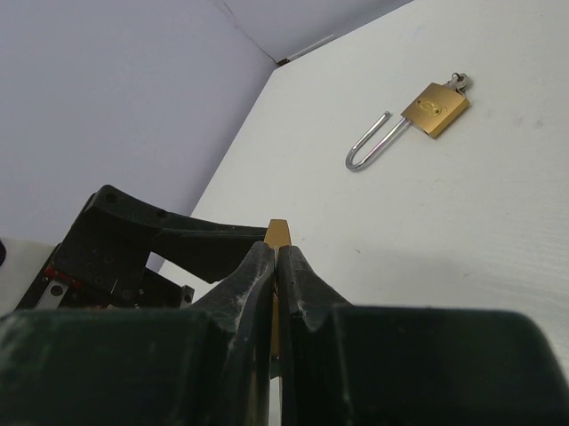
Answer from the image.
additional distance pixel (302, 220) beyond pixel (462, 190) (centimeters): 15.0
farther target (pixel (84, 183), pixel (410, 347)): pixel (84, 183)
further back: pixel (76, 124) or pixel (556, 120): pixel (76, 124)
